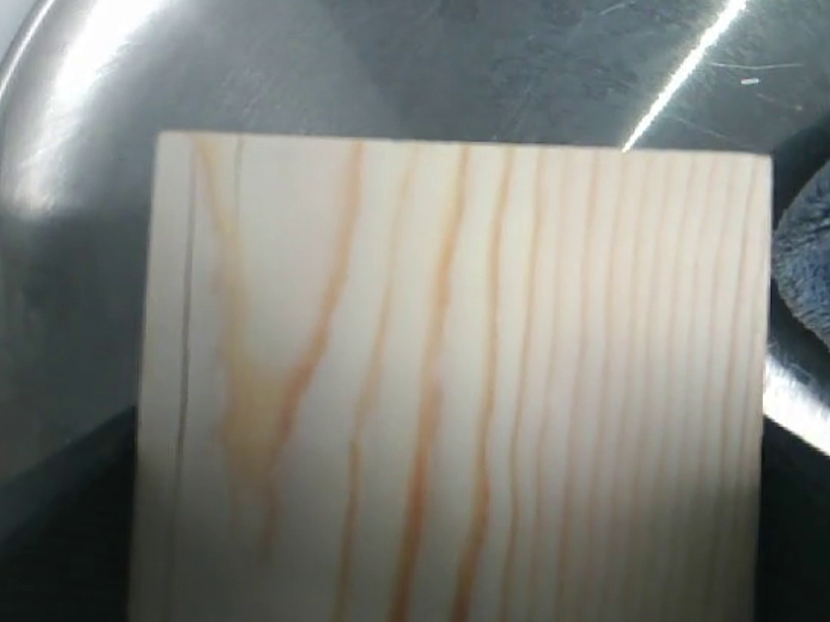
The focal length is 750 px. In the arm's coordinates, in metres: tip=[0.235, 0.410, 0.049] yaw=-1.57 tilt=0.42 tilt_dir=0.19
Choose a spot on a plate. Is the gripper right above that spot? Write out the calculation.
Plate: pixel (408, 35)
Where the gripper would land: (456, 438)
Gap right in the picture ≈ -0.014 m
Gap up in the picture ≈ 0.097 m
Picture right, in the arm's axes = (cos(yaw), sin(yaw)) = (cos(-1.57), sin(-1.57)) = (0.001, -1.000)
Picture up, in the arm's axes = (-sin(yaw), cos(yaw)) = (1.000, 0.001)
Move = gap right × picture right + gap up × picture up = -0.014 × (0.001, -1.000) + 0.097 × (1.000, 0.001) = (0.097, 0.014) m
Goal = tip + move = (0.235, 0.410) + (0.097, 0.014) = (0.332, 0.424) m
Length of the move = √(0.097² + 0.014²) = 0.098 m
Lined up (within 0.02 m)? 0.098 ≥ 0.02, so no
